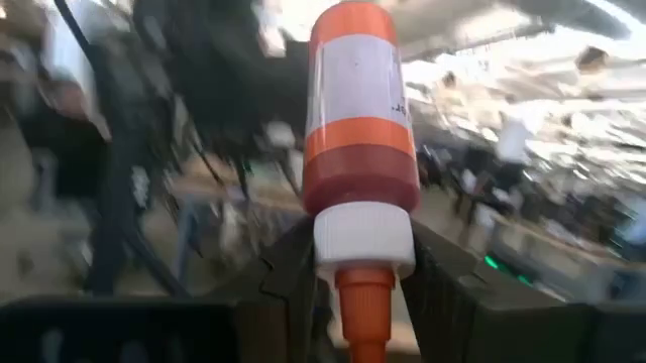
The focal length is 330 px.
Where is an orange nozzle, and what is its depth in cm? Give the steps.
Pixel: (364, 282)
Endpoints: (341, 315), (390, 315)
Apparent size = 390 - 341 = 49 px
Physical size ≈ 1.2 cm
Distance = focal length * physical size / apparent size = 330 * 1.2 / 49 = 8.1 cm
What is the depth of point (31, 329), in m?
0.036
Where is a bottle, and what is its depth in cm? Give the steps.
Pixel: (359, 170)
Endpoints: (303, 182), (418, 182)
Apparent size = 418 - 303 = 115 px
Physical size ≈ 3.3 cm
Distance = focal length * physical size / apparent size = 330 * 3.3 / 115 = 9.5 cm
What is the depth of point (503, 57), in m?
3.680
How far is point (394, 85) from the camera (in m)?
0.106
